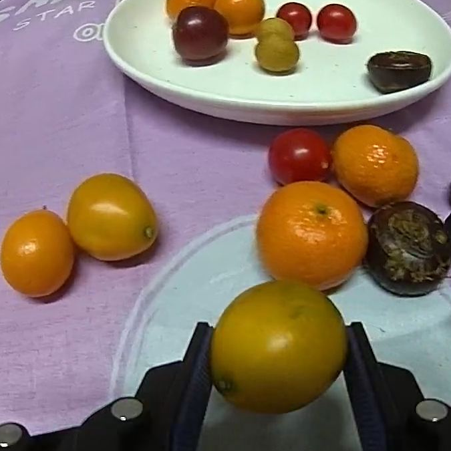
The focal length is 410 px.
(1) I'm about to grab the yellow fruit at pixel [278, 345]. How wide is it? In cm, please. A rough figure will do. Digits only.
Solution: 4
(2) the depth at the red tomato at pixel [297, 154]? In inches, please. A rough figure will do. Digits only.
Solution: 7
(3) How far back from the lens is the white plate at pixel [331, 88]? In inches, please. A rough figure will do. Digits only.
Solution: 10
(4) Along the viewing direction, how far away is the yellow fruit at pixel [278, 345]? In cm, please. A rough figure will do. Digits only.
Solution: 10
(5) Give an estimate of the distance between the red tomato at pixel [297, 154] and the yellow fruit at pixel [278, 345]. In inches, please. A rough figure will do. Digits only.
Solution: 4
